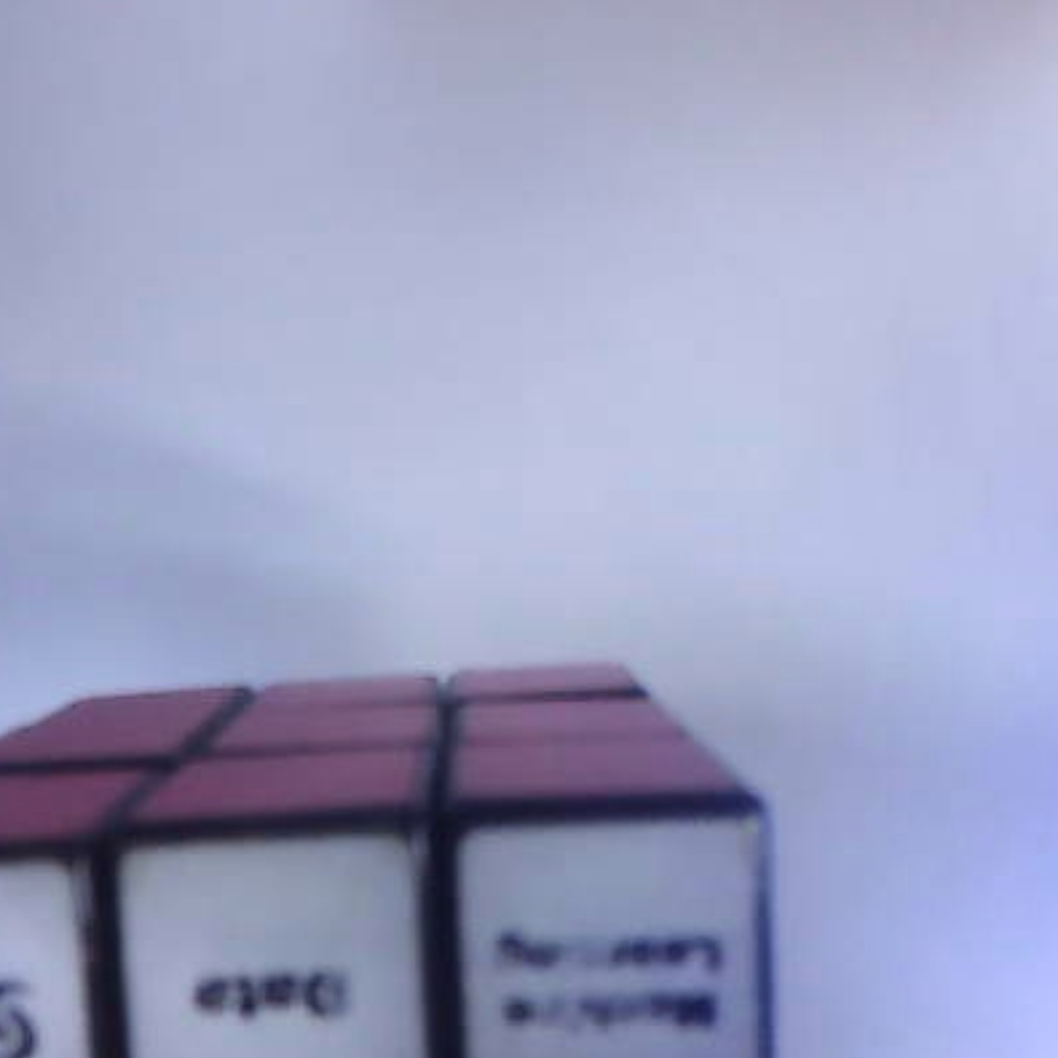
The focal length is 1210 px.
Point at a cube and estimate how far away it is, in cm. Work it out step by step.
Location: (266, 871)
Opposite edges: (119, 953), (424, 940)
Apparent size = √((424 - 119)² + (953 - 940)²) = 305 px
Real size ≈ 1.8 cm
Distance = focal length · real size / apparent size = 1210 · 1.8 / 305 = 7.1 cm
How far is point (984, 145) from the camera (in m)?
0.19
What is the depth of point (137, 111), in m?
0.19
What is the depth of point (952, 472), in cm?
18.8
